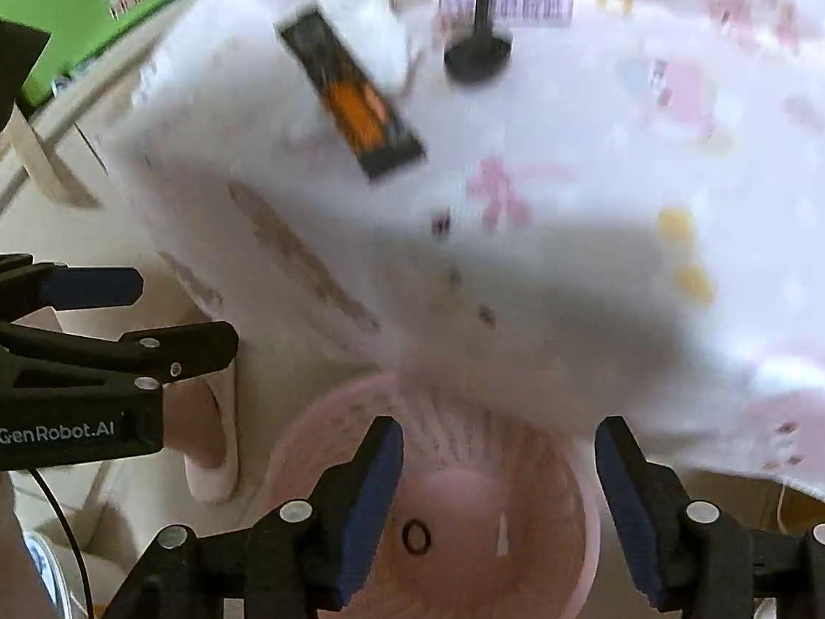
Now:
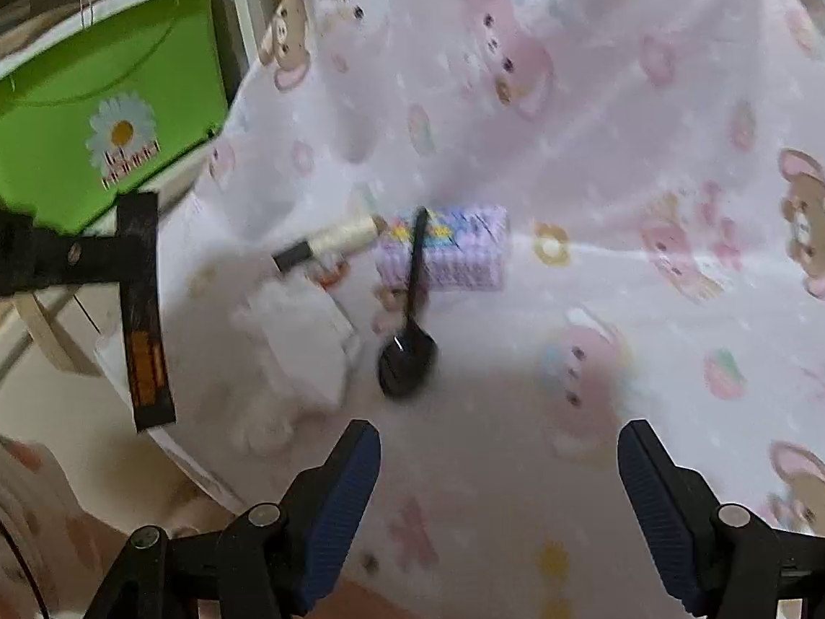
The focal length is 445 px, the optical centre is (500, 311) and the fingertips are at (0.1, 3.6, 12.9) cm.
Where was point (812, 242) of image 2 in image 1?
out of view
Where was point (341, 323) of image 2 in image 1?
[403, 32]
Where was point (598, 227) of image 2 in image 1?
out of view
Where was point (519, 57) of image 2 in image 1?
out of view
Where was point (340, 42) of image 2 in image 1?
out of view
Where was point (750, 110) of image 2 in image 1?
out of view
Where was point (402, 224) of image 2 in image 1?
out of view
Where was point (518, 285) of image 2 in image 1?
[585, 26]
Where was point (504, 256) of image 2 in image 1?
out of view
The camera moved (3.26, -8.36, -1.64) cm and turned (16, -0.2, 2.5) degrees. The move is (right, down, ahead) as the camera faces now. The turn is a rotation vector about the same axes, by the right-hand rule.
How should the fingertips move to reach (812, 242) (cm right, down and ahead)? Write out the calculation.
In image 1: out of view, so can't triangulate
Estimated depth ≈ 23.1 cm
Right of the camera ≈ 20.0 cm
Down from the camera ≈ -4.4 cm
From the fingertips = (right, down, depth) − fingertips = (20.0, -4.4, 23.1) − (0.1, 3.6, 12.9) = (19.9, -8.0, 10.2) cm
Would the fingertips close on that exact spot? no
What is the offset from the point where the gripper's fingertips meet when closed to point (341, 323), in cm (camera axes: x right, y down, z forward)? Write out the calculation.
In image 1: (403, 32)
Lens distortion: too large to triangulate
Estimated depth ≈ 22.0 cm
Right of the camera ≈ -8.2 cm
Down from the camera ≈ 0.6 cm
From the fingertips = (right, down, depth) − fingertips = (-8.2, 0.6, 22.0) − (0.1, 3.6, 12.9) = (-8.3, -3.0, 9.1) cm
Would the fingertips close on that exact spot? no
